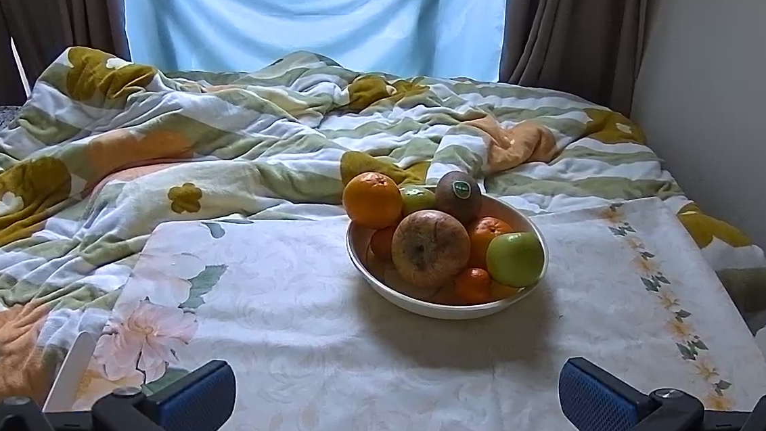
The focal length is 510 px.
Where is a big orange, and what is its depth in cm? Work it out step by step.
Location: (371, 199)
Opposite edges: (363, 173), (381, 228)
Size in the image = √((381 - 363)² + (228 - 173)²) = 58 px
Physical size ≈ 5.5 cm
Depth = focal length · physical size / size in the image = 510 · 5.5 / 58 = 48.4 cm
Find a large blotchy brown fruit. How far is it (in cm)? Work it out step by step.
Location: (432, 248)
Opposite edges: (392, 248), (469, 248)
Size in the image = 469 - 392 = 77 px
Physical size ≈ 7.0 cm
Depth = focal length · physical size / size in the image = 510 · 7.0 / 77 = 46.4 cm
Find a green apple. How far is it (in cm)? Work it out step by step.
Location: (515, 257)
Opposite edges: (515, 233), (515, 287)
Size in the image = 287 - 233 = 54 px
Physical size ≈ 4.8 cm
Depth = focal length · physical size / size in the image = 510 · 4.8 / 54 = 45.3 cm
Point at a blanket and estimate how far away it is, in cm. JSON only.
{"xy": [11, 251], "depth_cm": 74.7}
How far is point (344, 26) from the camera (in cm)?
155.9
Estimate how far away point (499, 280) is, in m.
0.43
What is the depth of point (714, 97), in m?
1.04
